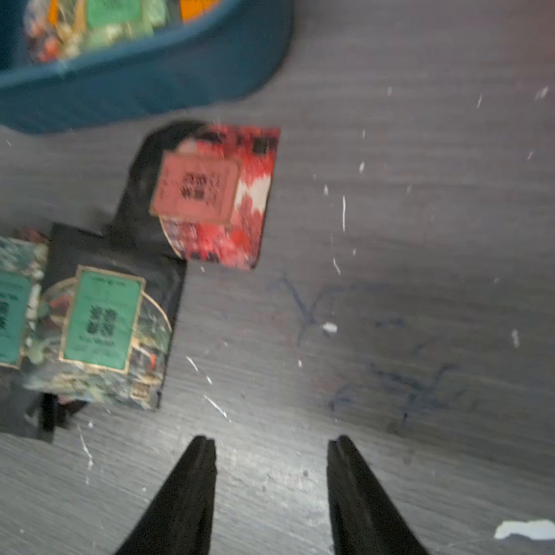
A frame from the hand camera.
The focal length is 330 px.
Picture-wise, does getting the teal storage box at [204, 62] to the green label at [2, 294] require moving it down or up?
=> down
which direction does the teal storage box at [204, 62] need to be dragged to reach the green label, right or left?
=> left
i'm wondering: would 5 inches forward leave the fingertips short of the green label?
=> No.
